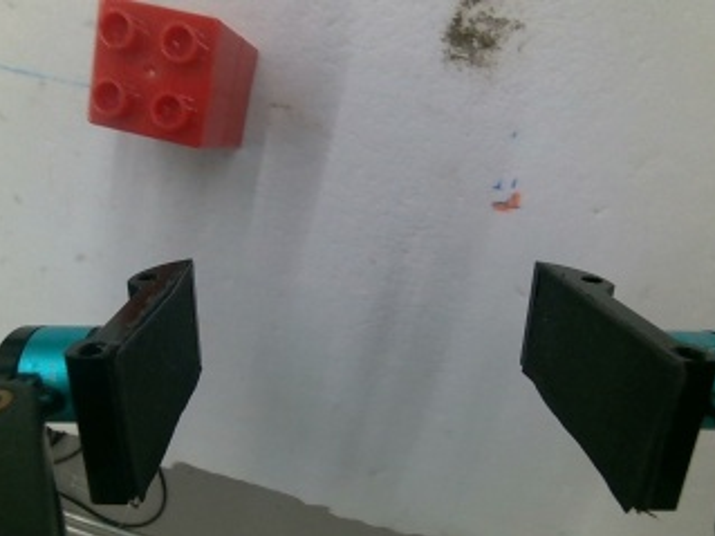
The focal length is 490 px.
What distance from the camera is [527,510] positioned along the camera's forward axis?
0.612 ft

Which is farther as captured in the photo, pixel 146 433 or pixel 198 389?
pixel 198 389

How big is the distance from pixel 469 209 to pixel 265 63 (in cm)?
8.0

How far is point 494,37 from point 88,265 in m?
0.156

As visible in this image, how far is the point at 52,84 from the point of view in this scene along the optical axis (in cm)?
15.6

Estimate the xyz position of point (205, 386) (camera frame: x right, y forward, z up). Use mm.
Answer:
(-57, 179, -45)

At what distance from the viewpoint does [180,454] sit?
0.186 metres

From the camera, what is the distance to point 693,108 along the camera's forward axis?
6.03 inches

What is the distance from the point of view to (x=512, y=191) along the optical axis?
160mm

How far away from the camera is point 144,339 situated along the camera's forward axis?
0.073m

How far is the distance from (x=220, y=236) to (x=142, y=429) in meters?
0.103

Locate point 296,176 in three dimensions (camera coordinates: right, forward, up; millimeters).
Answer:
(-20, 160, 30)

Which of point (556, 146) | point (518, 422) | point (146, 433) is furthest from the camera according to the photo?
point (518, 422)

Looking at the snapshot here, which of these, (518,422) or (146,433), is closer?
(146,433)

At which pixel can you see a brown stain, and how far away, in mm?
(474, 30), 149 mm

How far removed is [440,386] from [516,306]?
39 millimetres

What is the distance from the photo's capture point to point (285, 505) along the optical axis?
18.9 centimetres

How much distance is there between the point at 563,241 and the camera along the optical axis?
0.163 meters
